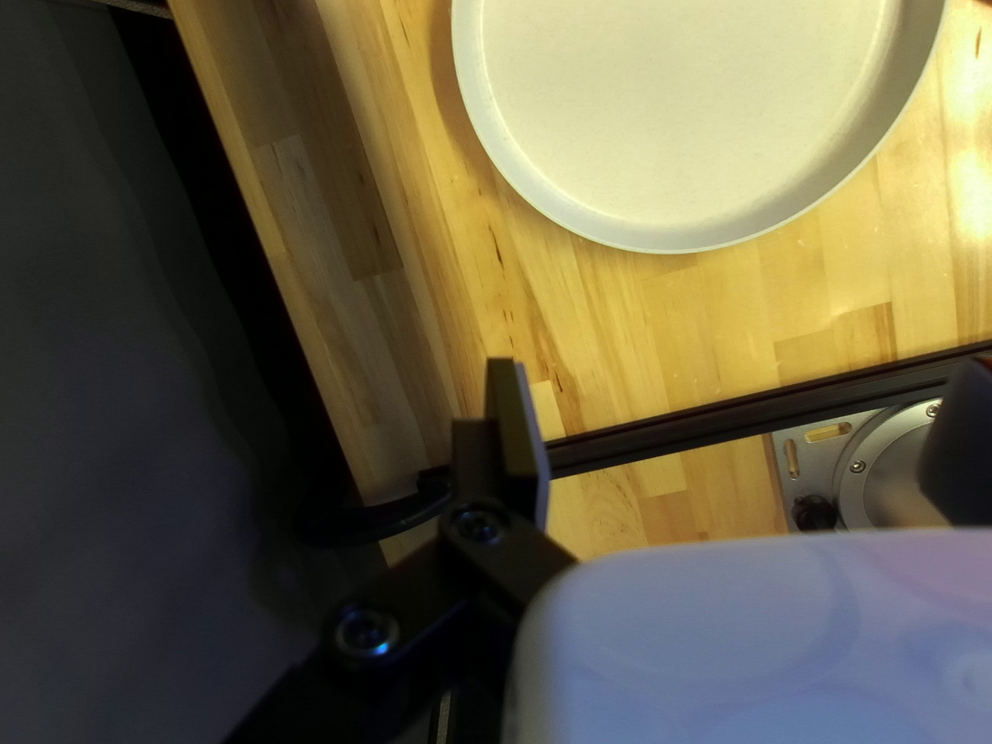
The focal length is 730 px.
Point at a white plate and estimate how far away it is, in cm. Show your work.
Position in the image: (678, 104)
Edges: (474, 127), (891, 127)
Apparent size = 891 - 474 = 417 px
Physical size ~ 22.9 cm
Distance = focal length * physical size / apparent size = 730 * 22.9 / 417 = 40.1 cm
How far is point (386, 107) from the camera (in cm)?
43.2
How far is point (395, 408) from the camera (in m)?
0.503
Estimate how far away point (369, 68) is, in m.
0.425
